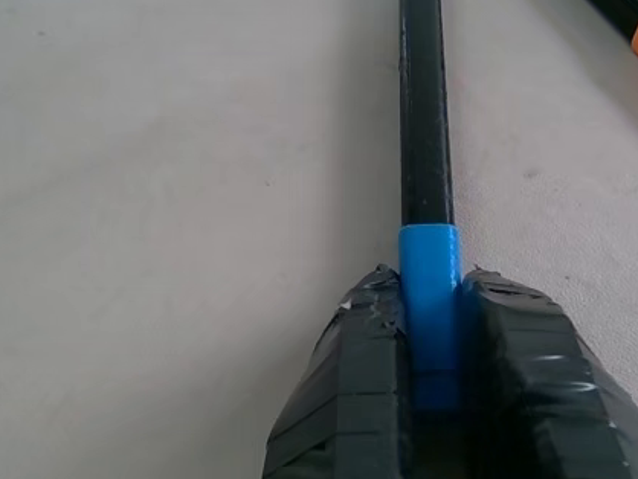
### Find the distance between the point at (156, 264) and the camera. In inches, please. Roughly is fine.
Around 4 inches.

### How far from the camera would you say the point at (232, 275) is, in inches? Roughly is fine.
The depth is 4 inches.

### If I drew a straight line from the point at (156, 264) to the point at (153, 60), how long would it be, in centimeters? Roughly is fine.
~6 centimeters

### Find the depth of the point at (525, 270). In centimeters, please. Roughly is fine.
It's 10 centimeters away.

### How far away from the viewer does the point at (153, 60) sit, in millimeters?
Around 148 millimeters.

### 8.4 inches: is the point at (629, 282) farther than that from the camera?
no

